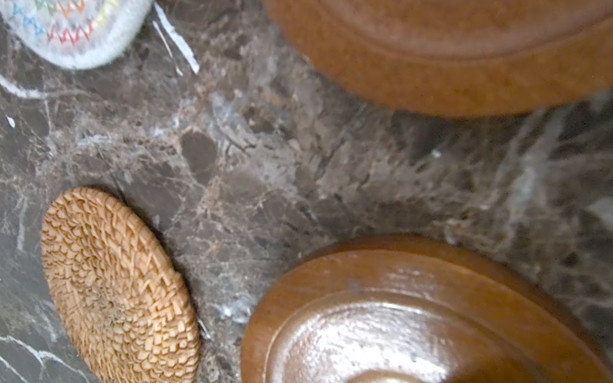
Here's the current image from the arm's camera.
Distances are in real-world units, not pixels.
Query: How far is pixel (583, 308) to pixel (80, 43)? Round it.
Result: Around 6 in
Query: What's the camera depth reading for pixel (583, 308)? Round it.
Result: Around 3 in
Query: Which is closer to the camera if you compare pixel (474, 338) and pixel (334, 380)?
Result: Pixel (474, 338)
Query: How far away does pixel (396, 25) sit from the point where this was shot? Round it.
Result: Around 3 in
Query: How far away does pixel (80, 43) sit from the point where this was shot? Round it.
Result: Around 5 in
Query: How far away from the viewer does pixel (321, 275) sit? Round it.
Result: Around 4 in
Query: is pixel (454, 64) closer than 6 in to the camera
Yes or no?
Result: Yes
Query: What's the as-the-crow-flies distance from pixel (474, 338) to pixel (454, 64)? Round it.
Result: Around 2 in
